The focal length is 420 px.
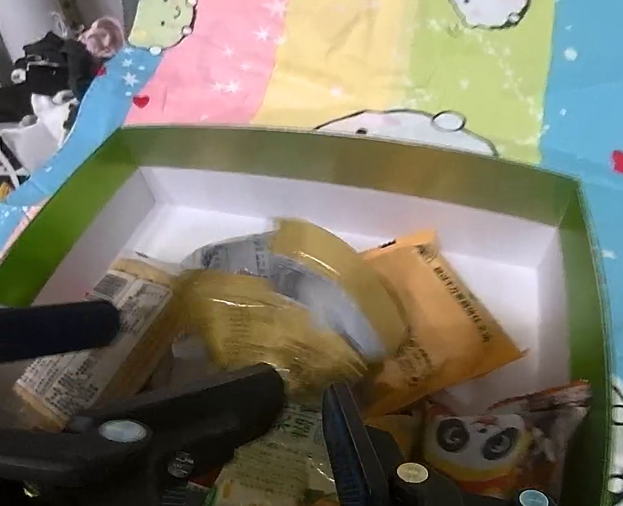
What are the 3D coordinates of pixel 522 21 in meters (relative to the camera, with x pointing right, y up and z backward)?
(0.188, 0.202, -0.288)

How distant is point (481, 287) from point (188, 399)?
0.616ft

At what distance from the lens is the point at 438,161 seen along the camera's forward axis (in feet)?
0.642

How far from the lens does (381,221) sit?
231mm

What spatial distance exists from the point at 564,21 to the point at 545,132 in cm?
10.9

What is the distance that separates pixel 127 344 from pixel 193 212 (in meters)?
0.121

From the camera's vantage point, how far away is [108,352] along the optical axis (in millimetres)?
172

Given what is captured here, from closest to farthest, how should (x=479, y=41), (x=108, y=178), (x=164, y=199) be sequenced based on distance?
(x=108, y=178), (x=164, y=199), (x=479, y=41)

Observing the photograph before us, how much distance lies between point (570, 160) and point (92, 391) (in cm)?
36.8

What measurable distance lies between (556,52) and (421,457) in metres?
0.342

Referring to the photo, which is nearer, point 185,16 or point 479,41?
point 479,41

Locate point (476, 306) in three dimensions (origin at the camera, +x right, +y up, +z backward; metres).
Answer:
(0.075, -0.023, -0.177)

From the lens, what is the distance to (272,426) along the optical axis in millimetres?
94

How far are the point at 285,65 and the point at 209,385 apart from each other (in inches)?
13.47

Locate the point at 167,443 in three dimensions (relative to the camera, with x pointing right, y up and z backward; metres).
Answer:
(-0.024, -0.032, -0.062)

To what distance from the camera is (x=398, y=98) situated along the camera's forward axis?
0.341 metres

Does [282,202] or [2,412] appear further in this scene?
[282,202]

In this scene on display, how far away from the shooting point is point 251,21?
0.357 metres

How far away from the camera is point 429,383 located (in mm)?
160

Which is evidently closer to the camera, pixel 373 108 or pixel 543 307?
pixel 543 307

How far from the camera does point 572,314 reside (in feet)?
0.513

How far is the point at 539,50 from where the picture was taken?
291 mm

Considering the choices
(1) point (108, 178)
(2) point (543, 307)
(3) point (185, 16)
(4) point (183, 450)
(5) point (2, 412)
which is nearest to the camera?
(4) point (183, 450)
